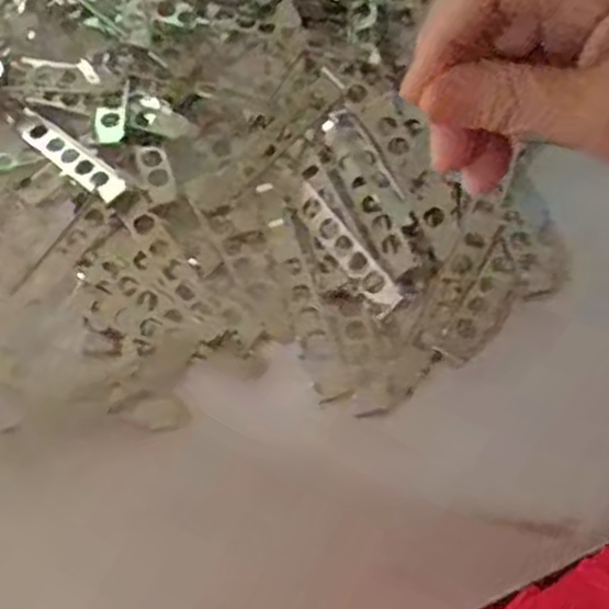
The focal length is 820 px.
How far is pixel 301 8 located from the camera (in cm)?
56.2

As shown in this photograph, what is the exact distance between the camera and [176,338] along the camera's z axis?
48.5 centimetres

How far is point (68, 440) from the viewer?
47.0cm

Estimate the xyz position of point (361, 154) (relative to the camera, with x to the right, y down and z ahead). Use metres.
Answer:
(0.037, -0.097, 0.533)

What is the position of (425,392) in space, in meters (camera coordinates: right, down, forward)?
(0.070, 0.051, 0.480)

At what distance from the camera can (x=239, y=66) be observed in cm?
55.6

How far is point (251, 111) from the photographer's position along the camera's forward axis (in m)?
0.542

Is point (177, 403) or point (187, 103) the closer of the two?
point (177, 403)

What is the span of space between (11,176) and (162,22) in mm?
149

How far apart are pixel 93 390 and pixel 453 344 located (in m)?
0.213

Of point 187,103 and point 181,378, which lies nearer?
point 181,378

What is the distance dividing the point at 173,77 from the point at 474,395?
0.282 metres

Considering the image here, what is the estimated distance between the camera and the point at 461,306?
0.498m

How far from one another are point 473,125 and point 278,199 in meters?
0.233

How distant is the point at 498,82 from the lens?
296mm

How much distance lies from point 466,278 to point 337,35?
19.2cm

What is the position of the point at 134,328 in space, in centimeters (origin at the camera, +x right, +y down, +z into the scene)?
(-10.1, 1.4, 48.7)

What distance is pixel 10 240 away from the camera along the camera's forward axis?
1.678ft

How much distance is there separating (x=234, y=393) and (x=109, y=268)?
108 millimetres

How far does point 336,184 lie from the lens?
1.716ft
